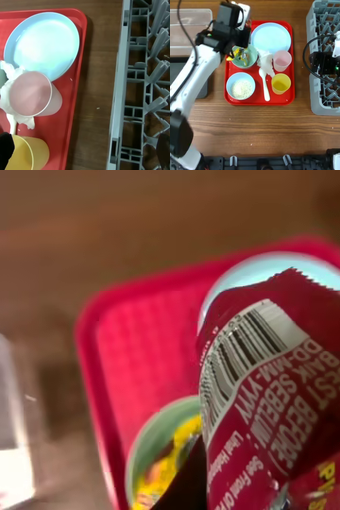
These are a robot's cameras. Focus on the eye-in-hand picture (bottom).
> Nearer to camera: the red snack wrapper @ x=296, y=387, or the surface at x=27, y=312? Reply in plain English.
Pretty sure it's the red snack wrapper @ x=296, y=387.
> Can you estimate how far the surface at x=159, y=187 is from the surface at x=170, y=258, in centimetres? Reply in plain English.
Around 9.7 cm.
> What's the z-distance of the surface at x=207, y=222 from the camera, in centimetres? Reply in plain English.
35.3 cm from the camera.
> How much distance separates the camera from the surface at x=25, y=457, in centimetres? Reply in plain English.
29.1 cm, roughly.
